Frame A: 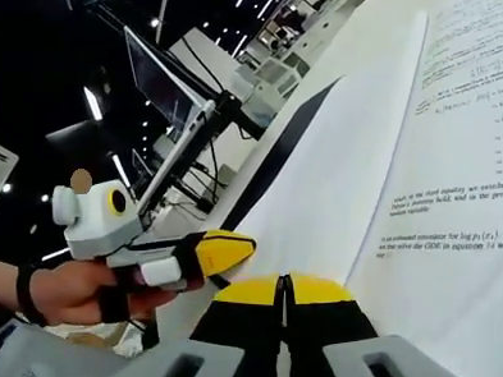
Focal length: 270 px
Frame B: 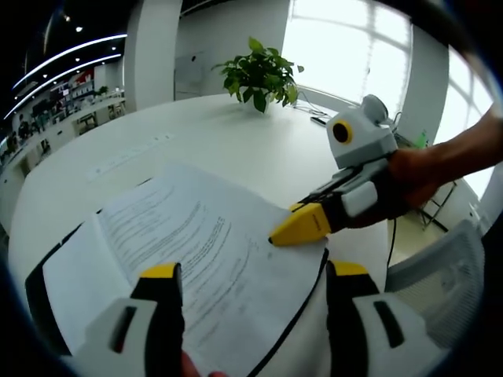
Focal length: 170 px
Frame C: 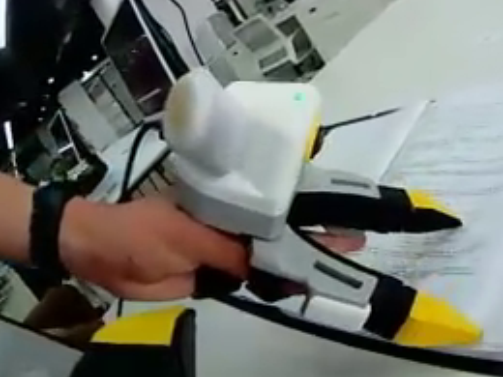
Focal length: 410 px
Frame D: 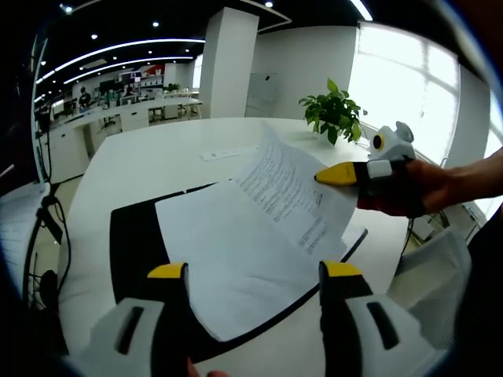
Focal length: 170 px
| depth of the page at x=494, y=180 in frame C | 10.8 inches |
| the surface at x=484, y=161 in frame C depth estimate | 11.8 inches |
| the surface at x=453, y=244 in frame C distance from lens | 10.2 inches |
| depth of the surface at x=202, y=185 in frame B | 10.7 inches |
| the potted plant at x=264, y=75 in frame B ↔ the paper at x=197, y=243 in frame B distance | 27.5 inches |
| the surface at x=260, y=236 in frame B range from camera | 7.9 inches |
